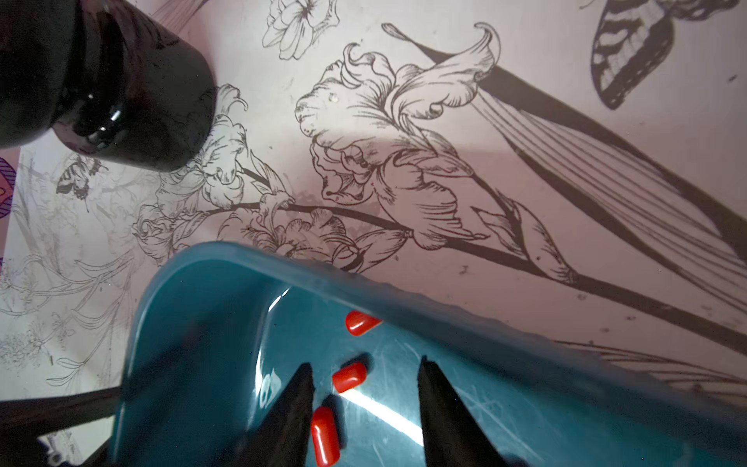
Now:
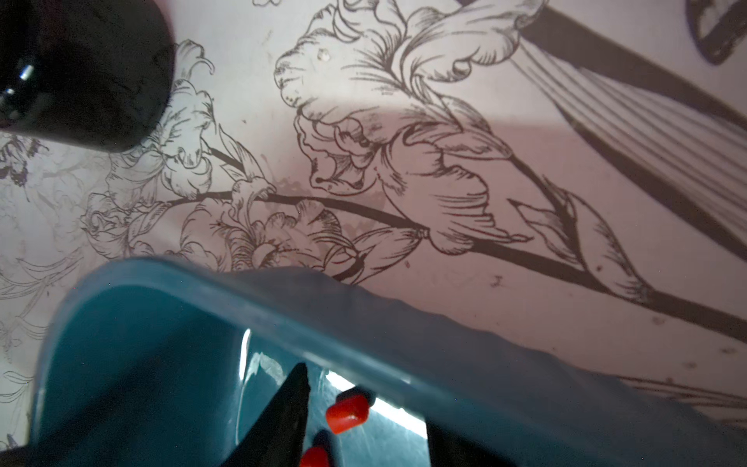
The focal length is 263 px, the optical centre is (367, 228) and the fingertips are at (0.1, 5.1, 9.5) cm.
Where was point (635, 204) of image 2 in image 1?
[562, 209]
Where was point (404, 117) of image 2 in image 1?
[394, 145]
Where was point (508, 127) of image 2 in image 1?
[470, 152]
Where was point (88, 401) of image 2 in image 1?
[163, 351]
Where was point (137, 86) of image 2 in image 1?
[185, 119]
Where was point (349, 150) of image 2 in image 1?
[352, 170]
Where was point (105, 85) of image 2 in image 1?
[161, 119]
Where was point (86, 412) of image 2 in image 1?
[161, 359]
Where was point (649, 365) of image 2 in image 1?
[576, 331]
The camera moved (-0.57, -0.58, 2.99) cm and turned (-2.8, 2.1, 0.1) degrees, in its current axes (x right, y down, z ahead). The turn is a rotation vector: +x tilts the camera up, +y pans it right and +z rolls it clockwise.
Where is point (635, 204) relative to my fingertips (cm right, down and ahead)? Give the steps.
In image 1: (562, 209)
Lens distortion: small
With the camera's turn undone = (562, 209) rotated by (2.8, -2.1, -0.1) degrees = (548, 196)
Parallax in x = 548 - 635 = -87 px
Pixels from centre = 548 - 367 = 181 px
Depth = (focal length * move right - pixels from centre * move ahead) / parallax = (263 * (-0.57) - 181 * 2.99) / (-87) = (-149.91 - 541.19) / (-87) = -691.1 / (-87) = 7.9 cm
Right of the camera = (x - centre x) * depth / focal length = (635 - 367) * 7.9 / 263 = 8.1 cm
Down from the camera = (y - centre y) * depth / focal length = (204 - 228) * 7.9 / 263 = -0.7 cm
Offset = (right, down, depth) - fingertips = (8.1, -0.7, 7.9) - (0.1, 5.1, 9.5) = (8.0, -5.8, -1.6) cm
Is that point where the fingertips would close? no
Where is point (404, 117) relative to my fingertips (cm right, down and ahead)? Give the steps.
In image 1: (394, 145)
Lens distortion: small
With the camera's turn undone = (394, 145) rotated by (2.8, -2.1, -0.1) degrees = (385, 131)
Parallax in x = 385 - 404 = -19 px
Pixels from centre = 385 - 367 = 18 px
Depth = (focal length * move right - pixels from centre * move ahead) / parallax = (263 * (-0.57) - 18 * 2.99) / (-19) = (-149.91 - 53.82) / (-19) = -203.73 / (-19) = 10.7 cm
Right of the camera ~ 1.5 cm
Down from the camera ~ -4.2 cm
Offset = (right, down, depth) - fingertips = (1.5, -4.2, 10.7) - (0.1, 5.1, 9.5) = (1.4, -9.3, 1.2) cm
Is that point where the fingertips would close? no
